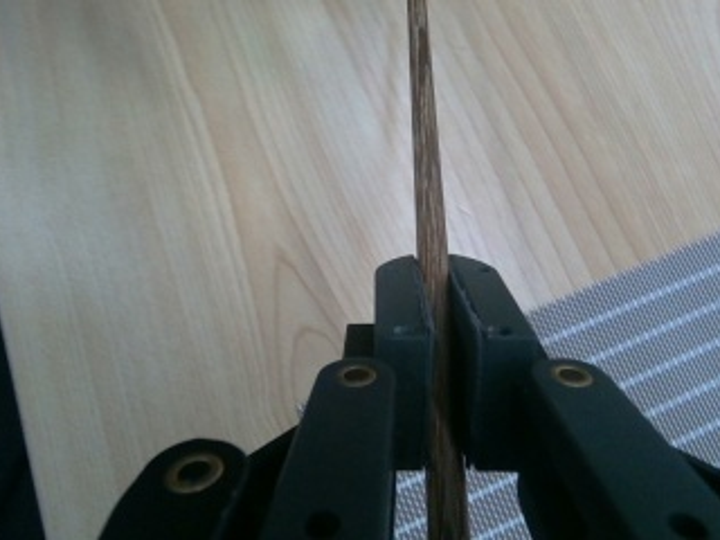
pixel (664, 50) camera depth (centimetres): 21.2
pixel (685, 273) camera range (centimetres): 18.5
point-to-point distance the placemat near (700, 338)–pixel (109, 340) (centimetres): 21.8
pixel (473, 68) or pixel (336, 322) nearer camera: pixel (336, 322)
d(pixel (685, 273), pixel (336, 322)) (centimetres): 13.8
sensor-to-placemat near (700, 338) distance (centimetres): 17.9
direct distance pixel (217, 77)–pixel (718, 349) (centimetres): 22.6
